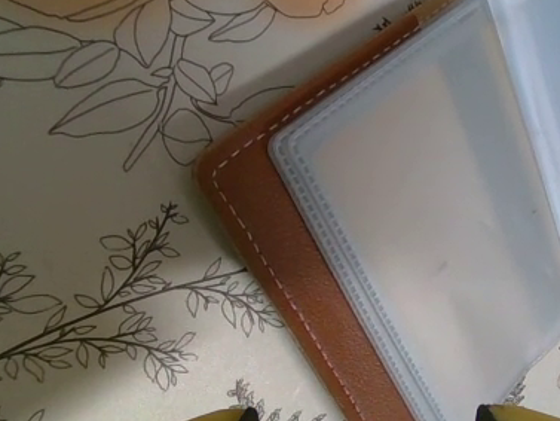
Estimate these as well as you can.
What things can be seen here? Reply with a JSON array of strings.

["brown wallet-like holder with white stitching", "translucent plastic sleeve", "pale surface with leaf and flower line drawings", "yellow and black gripper tips"]

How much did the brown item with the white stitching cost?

Can't tell from the photo.

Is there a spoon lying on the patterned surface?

No.

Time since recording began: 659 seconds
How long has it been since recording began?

659 seconds

Given point (545,191) and point (504,411), return the one farther from the camera.

Point (545,191).

Are the camera and the card holder at (266,226) more than 0.083 metres apart?

Yes.

